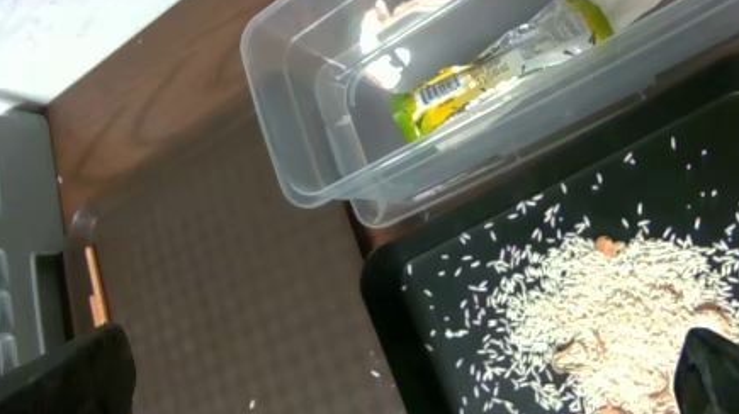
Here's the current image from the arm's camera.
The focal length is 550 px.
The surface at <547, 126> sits 32.7 centimetres from the camera.
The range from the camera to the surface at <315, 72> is 38.8 centimetres.
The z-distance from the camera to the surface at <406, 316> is 37.4 centimetres.
